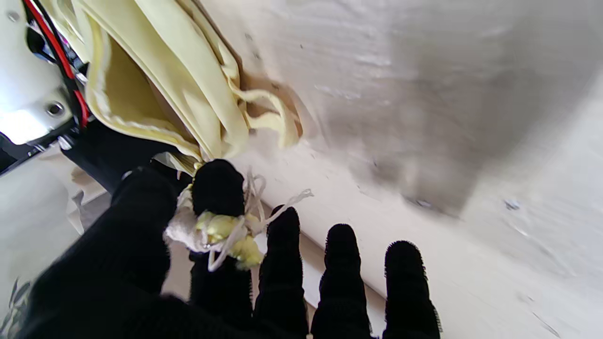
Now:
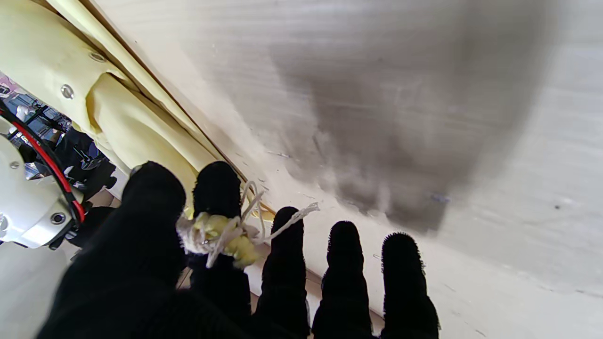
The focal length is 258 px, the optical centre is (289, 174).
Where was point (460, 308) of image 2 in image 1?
[539, 290]
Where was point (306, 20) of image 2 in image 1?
out of view
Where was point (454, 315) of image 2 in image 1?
[517, 303]
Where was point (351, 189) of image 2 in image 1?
[427, 32]
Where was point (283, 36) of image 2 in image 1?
out of view
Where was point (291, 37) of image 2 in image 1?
out of view
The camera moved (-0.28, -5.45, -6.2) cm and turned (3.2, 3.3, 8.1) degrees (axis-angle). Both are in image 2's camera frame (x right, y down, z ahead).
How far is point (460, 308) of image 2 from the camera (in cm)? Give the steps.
Same point in image 1: (539, 290)
Lens distortion: too large to triangulate
Depth by eye ≈ 19.6 cm
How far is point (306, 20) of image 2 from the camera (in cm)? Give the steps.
Same point in image 1: out of view, so can't triangulate
Depth by eye ≈ 7.9 cm
